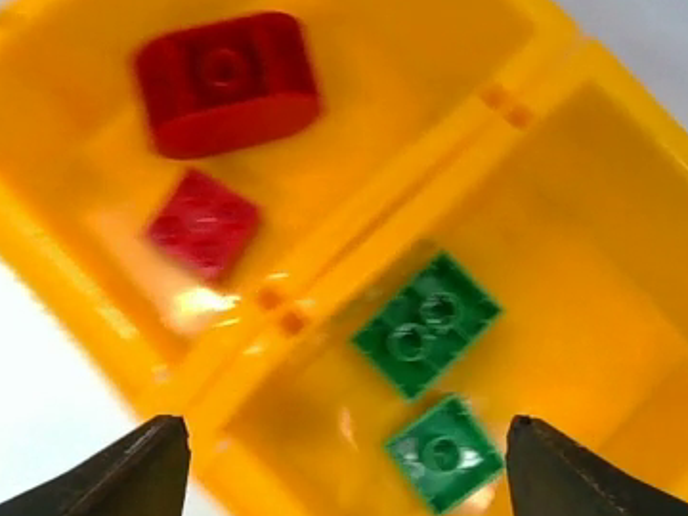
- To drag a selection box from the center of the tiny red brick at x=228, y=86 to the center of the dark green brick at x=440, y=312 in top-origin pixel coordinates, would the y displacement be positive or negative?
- Positive.
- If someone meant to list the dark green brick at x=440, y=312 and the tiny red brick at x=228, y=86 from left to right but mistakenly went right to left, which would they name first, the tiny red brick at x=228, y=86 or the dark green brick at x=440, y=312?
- The dark green brick.
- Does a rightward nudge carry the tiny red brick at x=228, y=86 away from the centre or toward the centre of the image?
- Toward the centre.
